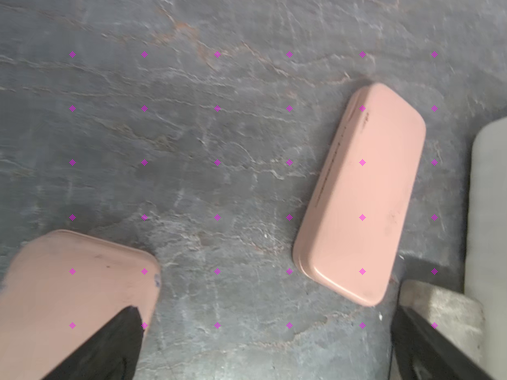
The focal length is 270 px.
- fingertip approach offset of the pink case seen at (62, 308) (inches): 1
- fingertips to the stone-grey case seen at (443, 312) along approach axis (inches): 3
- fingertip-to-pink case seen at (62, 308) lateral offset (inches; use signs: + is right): -4
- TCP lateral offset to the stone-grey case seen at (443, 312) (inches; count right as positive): 5
